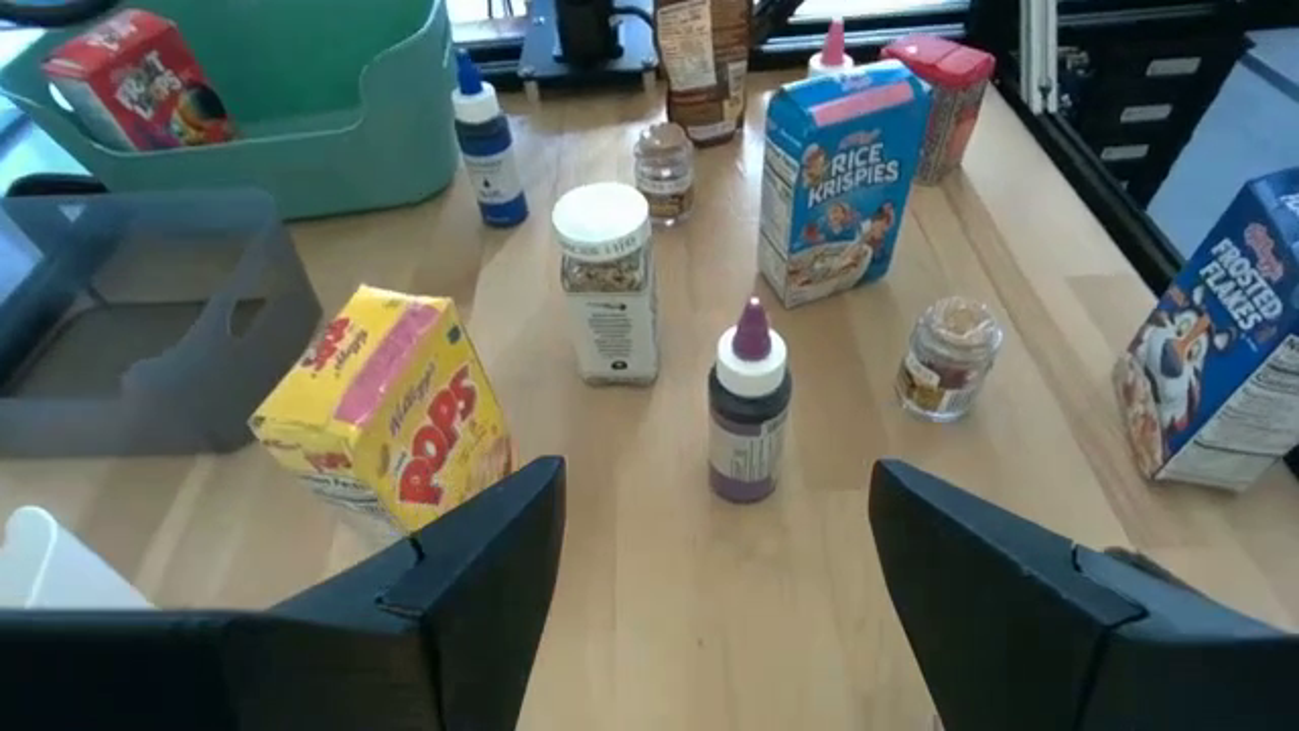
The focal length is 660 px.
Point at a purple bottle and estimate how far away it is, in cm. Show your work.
Location: (747, 407)
Edges: (709, 400), (790, 400)
Size in pixels = 790 - 709 = 81 px
True size: about 3.3 cm
Distance = focal length * true size / size in pixels = 660 * 3.3 / 81 = 26.9 cm
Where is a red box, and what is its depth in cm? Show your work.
Location: (130, 82)
Edges: (87, 127), (195, 61)
Size in pixels = sqrt((195 - 87)^2 + (127 - 61)^2) = 127 px
True size: about 8.4 cm
Distance = focal length * true size / size in pixels = 660 * 8.4 / 127 = 43.7 cm
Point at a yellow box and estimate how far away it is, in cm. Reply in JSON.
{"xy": [384, 415], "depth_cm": 23.0}
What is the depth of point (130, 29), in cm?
43.6
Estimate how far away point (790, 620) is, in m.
0.287
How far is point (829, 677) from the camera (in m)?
0.272
